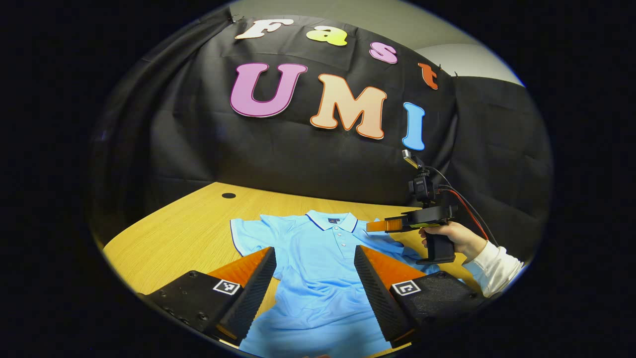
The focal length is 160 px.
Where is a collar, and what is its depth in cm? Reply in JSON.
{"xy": [348, 224], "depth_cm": 44.9}
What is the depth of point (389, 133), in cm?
64.2
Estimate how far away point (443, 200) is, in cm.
65.0
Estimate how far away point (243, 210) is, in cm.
43.2
